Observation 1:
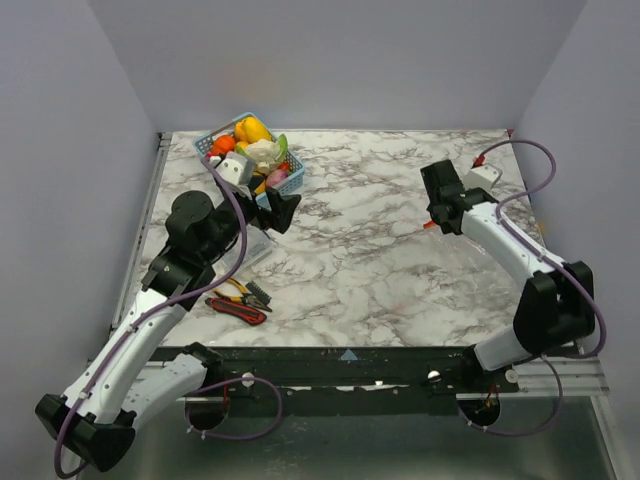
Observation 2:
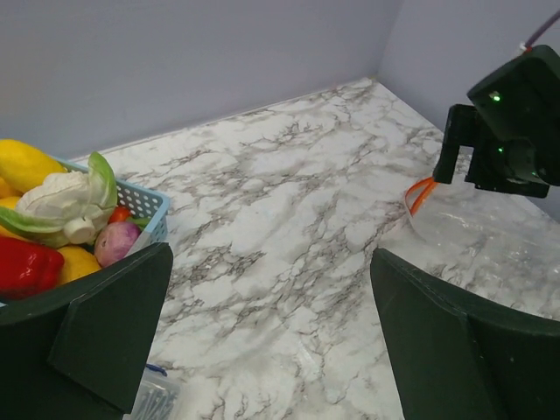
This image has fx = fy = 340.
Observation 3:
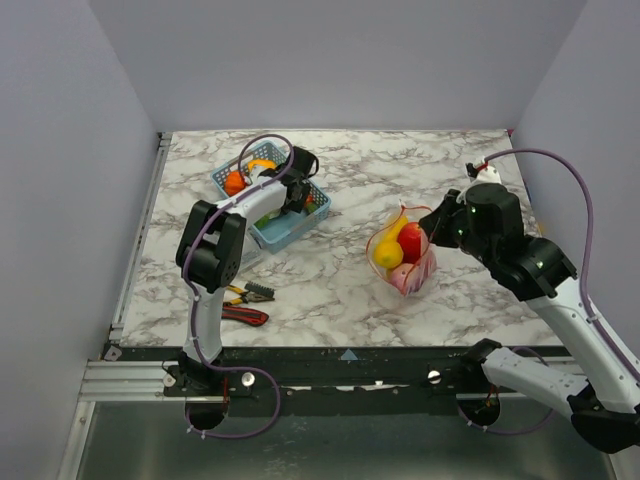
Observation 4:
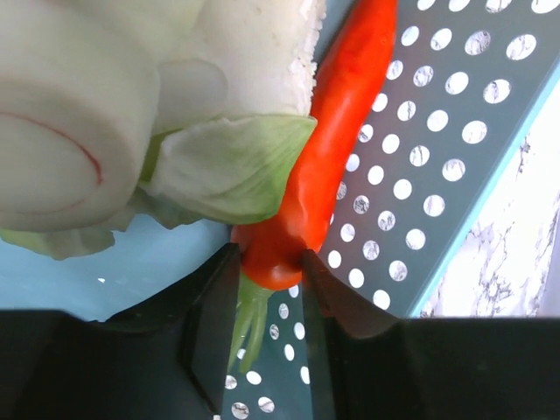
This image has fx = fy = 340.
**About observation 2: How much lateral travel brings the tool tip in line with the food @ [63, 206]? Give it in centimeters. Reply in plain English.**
The lateral move that lines the hand up with the food @ [63, 206] is 25 cm to the left.

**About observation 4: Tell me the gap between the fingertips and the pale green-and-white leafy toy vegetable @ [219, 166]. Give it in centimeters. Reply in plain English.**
From the end effector fingertips to the pale green-and-white leafy toy vegetable @ [219, 166] it is 8 cm.

